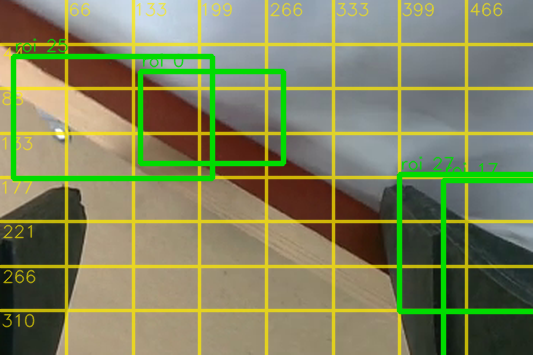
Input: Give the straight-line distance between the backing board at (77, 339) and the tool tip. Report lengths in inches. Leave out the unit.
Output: 6.2
